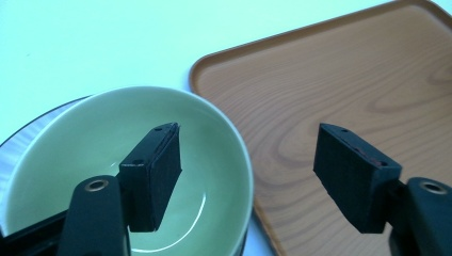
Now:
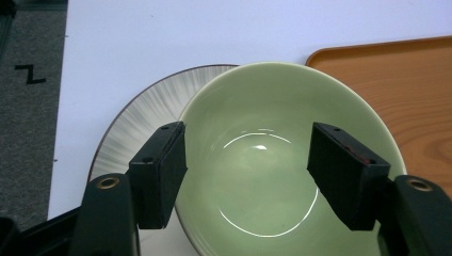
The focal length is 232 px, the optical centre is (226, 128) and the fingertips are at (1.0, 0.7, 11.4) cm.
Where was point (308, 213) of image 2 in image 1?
[197, 219]
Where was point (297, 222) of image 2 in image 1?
[188, 229]
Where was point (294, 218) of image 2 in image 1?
[185, 226]
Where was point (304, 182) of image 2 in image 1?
[193, 189]
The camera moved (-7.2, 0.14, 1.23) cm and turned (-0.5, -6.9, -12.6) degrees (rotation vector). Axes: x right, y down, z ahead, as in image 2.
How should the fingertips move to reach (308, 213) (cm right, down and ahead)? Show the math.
Match in image 1: (197, 219)
Lens distortion: small
Without the rotation = (197, 219) rotated by (0.5, 6.9, 12.6) degrees = (206, 210)
Shift in x = 206 - 308 = -102 px
Pixels from centre = 206 - 226 = -20 px
Depth = (focal length * move right - pixels from centre * move ahead) / shift = (232 * (-7.2) - (-20) * 1.23) / (-102) = (-1670.4 - (-24.6)) / (-102) = -1645.8 / (-102) = 16.1 cm
Right of the camera = (x - centre x) * depth / focal length = (308 - 226) * 16.1 / 232 = 5.7 cm
Down from the camera = (y - centre y) * depth / focal length = (213 - 128) * 16.1 / 232 = 5.9 cm
From the fingertips = (right, down, depth) - fingertips = (5.7, 5.9, 16.1) - (1.0, 0.7, 11.4) = (4.7, 5.2, 4.7) cm
If I closed now, would that point be between the fingertips? no
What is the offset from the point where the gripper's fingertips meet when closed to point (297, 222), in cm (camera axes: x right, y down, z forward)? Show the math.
Match in image 1: (188, 229)
Lens distortion: small
Without the rotation = (188, 229) rotated by (0.5, 6.9, 12.6) degrees = (196, 217)
Shift in x = 196 - 297 = -101 px
Pixels from centre = 196 - 226 = -30 px
Depth = (focal length * move right - pixels from centre * move ahead) / shift = (232 * (-7.2) - (-30) * 1.23) / (-101) = (-1670.4 - (-36.9)) / (-101) = -1633.5 / (-101) = 16.2 cm
Right of the camera = (x - centre x) * depth / focal length = (297 - 226) * 16.2 / 232 = 5.0 cm
Down from the camera = (y - centre y) * depth / focal length = (222 - 128) * 16.2 / 232 = 6.6 cm
From the fingertips = (right, down, depth) - fingertips = (5.0, 6.6, 16.2) - (1.0, 0.7, 11.4) = (4.0, 5.9, 4.8) cm
If I closed now, would that point be between the fingertips? no
